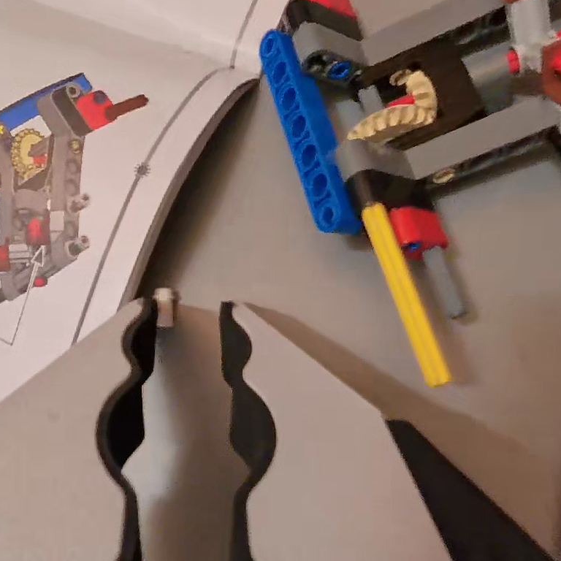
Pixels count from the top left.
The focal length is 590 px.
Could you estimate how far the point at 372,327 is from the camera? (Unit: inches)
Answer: ~5.9 in
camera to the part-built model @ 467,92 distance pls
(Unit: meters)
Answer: ~0.146 m
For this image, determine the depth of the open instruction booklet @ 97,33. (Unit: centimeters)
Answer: ~17.1 cm
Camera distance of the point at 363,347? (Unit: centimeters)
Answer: ~14.9 cm
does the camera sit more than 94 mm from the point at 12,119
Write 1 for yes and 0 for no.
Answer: 1
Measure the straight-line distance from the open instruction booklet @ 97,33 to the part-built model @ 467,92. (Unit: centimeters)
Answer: ~9.9 cm
